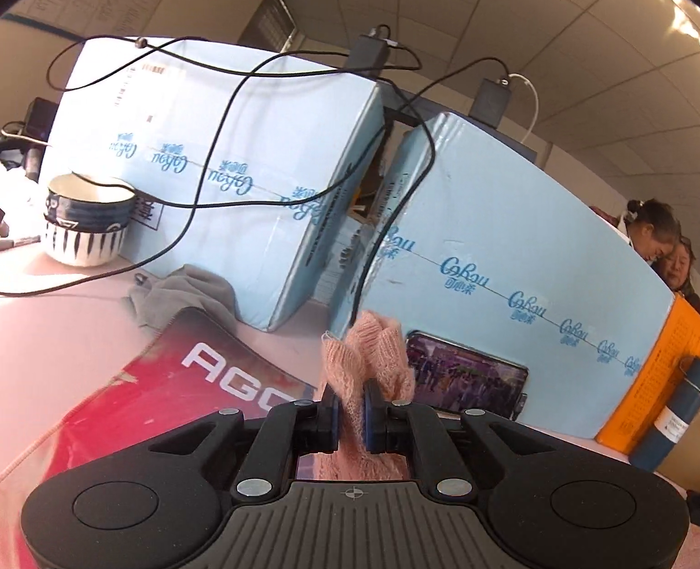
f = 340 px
Tell me the distance from the camera to the spot at column 93, row 219. Give it in cm. Round it. Digits only.
=> 26
Would you say the spot at column 618, row 172 lies more than 100 centimeters from where the camera is? Answer yes or no.
=> yes
Estimate how far from the lens the spot at column 545, row 461 is. Give it in cm. Round it. Digits only.
=> 6
How far away does the spot at column 624, row 277 sit from the point where this was shot in cm? Round it. Digits only.
=> 33
What is the depth value of the spot at column 266, row 152 in cm? Round it. Digits only.
=> 31
